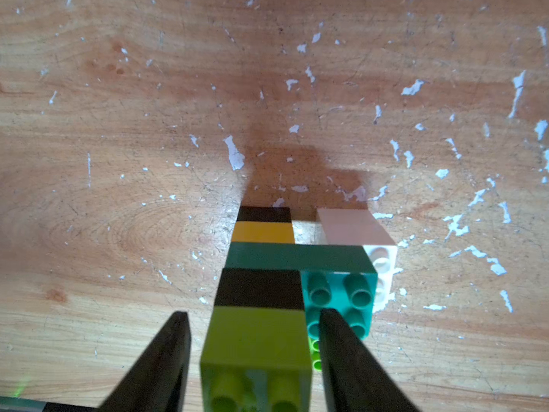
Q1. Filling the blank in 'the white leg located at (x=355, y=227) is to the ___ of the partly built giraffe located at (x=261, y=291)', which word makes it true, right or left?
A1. right

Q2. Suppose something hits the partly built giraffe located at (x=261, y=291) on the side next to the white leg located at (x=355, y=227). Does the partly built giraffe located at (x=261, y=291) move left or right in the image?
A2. left

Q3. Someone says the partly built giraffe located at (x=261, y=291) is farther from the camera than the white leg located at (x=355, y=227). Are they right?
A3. no

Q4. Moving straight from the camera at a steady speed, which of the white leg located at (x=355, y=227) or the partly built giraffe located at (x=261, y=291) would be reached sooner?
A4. the partly built giraffe

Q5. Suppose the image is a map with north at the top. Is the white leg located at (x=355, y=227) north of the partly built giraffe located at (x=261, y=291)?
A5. yes

